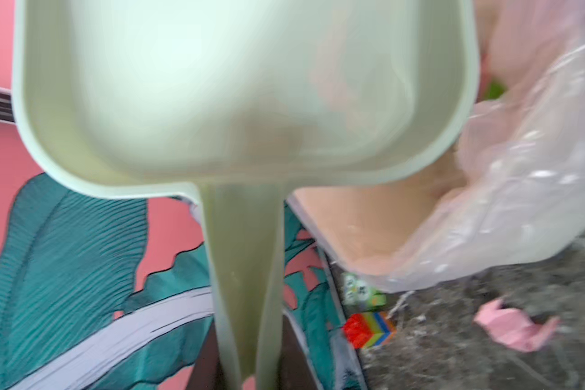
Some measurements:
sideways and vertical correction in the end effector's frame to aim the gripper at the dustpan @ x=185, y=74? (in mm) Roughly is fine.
Left 22 millimetres, up 64 millimetres.
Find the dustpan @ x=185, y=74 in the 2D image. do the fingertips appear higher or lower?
Lower.
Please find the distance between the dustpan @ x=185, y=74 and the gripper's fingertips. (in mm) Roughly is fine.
Approximately 82 millimetres.
